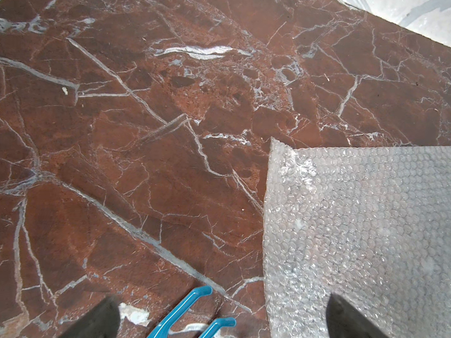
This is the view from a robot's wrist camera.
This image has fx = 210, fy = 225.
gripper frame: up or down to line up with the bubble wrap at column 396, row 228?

down

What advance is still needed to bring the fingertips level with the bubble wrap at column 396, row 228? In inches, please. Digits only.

5.8

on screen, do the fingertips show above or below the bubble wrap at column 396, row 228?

below

